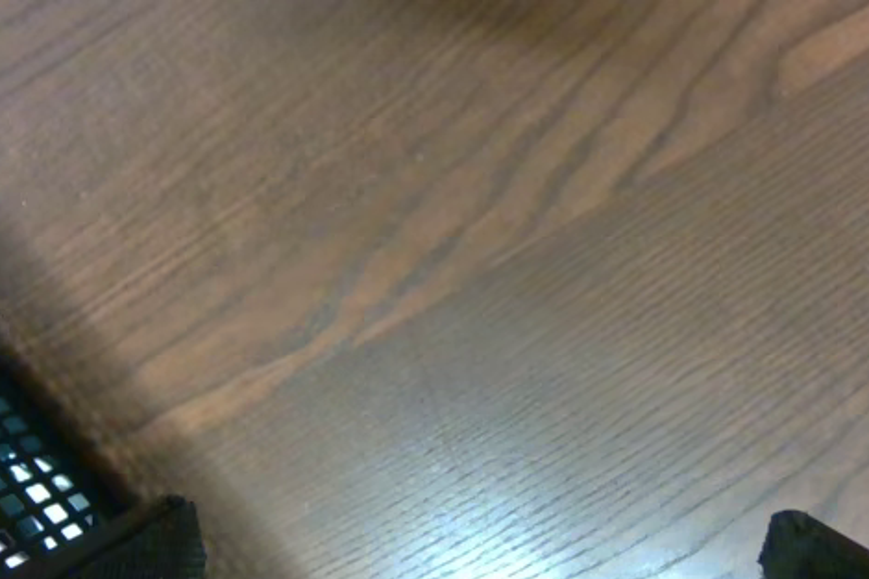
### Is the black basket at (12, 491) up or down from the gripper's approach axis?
The gripper should go down.

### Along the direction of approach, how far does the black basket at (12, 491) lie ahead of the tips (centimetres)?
About 13.6 cm along the axis.

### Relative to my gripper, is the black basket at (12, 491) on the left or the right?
Left, as far as I can tell.

